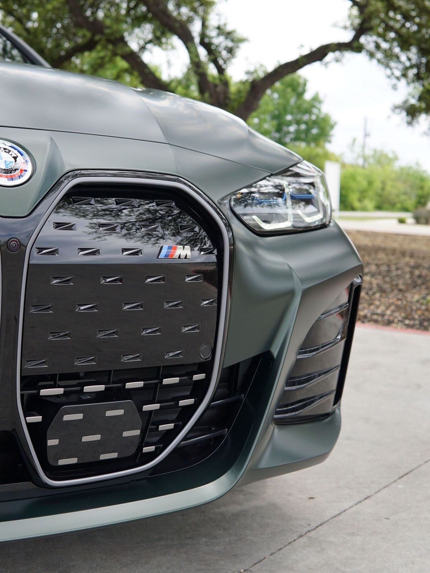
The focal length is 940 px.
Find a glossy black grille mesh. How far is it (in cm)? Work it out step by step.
Position in the image: (117, 329)
Edge pixels: (87, 475), (146, 191)
Apparent span = √((146 - 87)² + (475 - 191)²) = 290 px
Physical span ≈ 45.1 cm
Distance from the camera = focal length · physical span / apparent span = 940 · 45.1 / 290 = 146.2 cm
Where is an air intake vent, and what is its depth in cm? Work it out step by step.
Position in the image: (321, 362)
Edge pixels: (294, 423), (358, 277)
Apparent span = √((358 - 294)² + (423 - 277)²) = 159 px
Physical span ≈ 29.1 cm
Distance from the camera = focal length · physical span / apparent span = 940 · 29.1 / 159 = 172.0 cm
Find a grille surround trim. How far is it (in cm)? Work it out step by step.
Position in the image: (222, 316)
Edge pixels: (105, 478), (151, 174)
Apparent span = √((151 - 105)² + (478 - 174)²) = 307 px
Physical span ≈ 49.2 cm
Distance from the camera = focal length · physical span / apparent span = 940 · 49.2 / 307 = 150.6 cm
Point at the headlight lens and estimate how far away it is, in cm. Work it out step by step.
Position in the image: (285, 201)
Edge pixels: (234, 211), (328, 193)
Apparent span = √((328 - 234)² + (211 - 193)²) = 96 px
Physical span ≈ 17.2 cm
Distance from the camera = focal length · physical span / apparent span = 940 · 17.2 / 96 = 168.4 cm
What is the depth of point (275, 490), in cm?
204.3
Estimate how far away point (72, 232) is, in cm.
140.6
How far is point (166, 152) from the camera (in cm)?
152.4
